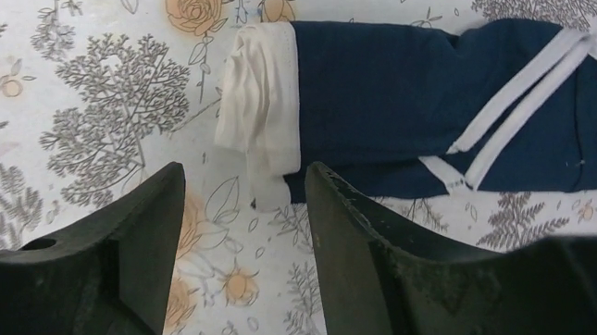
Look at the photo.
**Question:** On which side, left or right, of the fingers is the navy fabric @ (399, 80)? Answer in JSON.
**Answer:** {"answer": "right"}

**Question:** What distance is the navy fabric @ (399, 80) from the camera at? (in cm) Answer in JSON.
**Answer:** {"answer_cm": 18.6}

